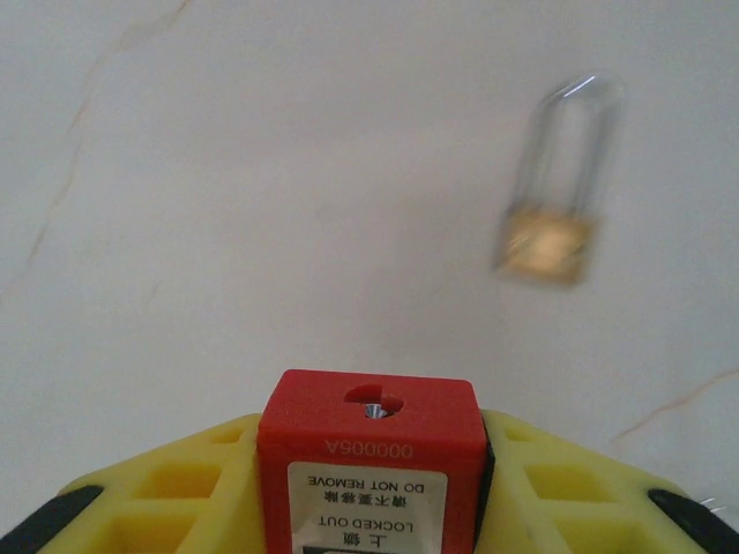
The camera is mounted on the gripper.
the spot at column 614, row 36 depth: 16.0 centimeters
deeper of the spot at column 472, row 230 and the spot at column 62, row 286: The spot at column 62, row 286
dist the spot at column 382, row 76 to the spot at column 520, row 196: 7.0 centimeters
distance camera to the spot at column 643, row 107: 16.1 centimeters
estimated 3D distance, the spot at column 472, row 230 to the spot at column 62, row 286: 18.6 centimeters
range to the spot at column 520, row 196: 17.2 centimeters
the spot at column 614, row 36–the spot at column 643, row 107 distance: 2.7 centimeters
